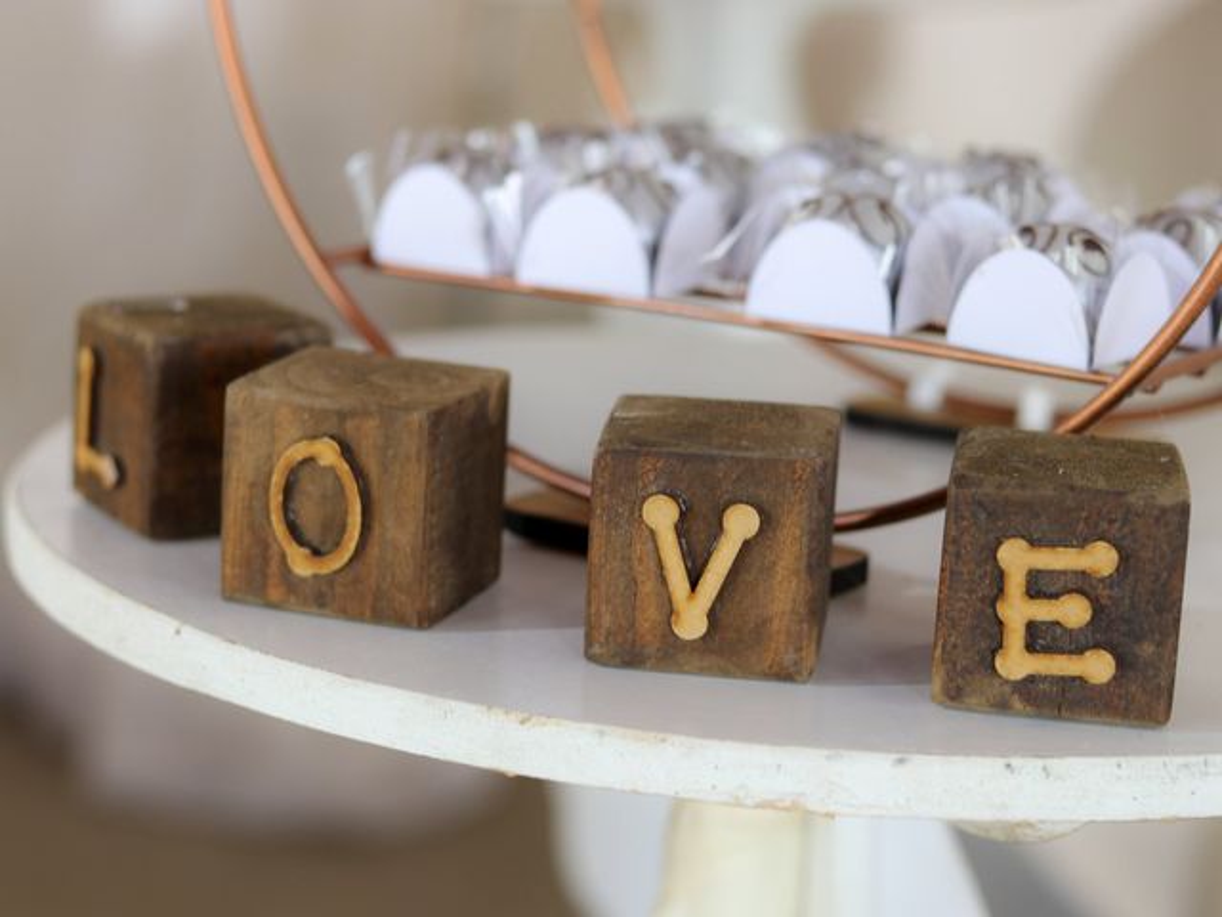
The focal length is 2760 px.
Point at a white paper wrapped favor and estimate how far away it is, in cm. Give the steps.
Location: (623, 241)
Opposite edges: (520, 251), (724, 232)
Size in the image = sqrt((724 - 520)^2 + (251 - 232)^2) = 205 px
Real size ≈ 5.1 cm
Distance from the camera = focal length * real size / size in the image = 2760 * 5.1 / 205 = 68.7 cm
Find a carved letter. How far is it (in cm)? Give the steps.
Location: (713, 570)
Opposite edges: (673, 497), (688, 639)
Size in the image = sqrt((688 - 673)^2 + (639 - 497)^2) = 143 px
Real size ≈ 3.0 cm
Distance from the camera = focal length * real size / size in the image = 2760 * 3.0 / 143 = 57.9 cm
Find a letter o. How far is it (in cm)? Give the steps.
Location: (352, 507)
Opposite edges: (312, 440), (319, 575)
Size in the image = sqrt((319 - 312)^2 + (575 - 440)^2) = 135 px
Real size ≈ 3.0 cm
Distance from the camera = focal length * real size / size in the image = 2760 * 3.0 / 135 = 61.3 cm
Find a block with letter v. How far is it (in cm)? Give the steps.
Location: (711, 537)
Opposite edges: (690, 671), (734, 402)
Size in the image = sqrt((734 - 690)^2 + (671 - 402)^2) = 273 px
Real size ≈ 5.8 cm
Distance from the camera = focal length * real size / size in the image = 2760 * 5.8 / 273 = 58.6 cm
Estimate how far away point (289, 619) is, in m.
0.620
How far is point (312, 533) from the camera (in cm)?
61.9
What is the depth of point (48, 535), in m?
0.673
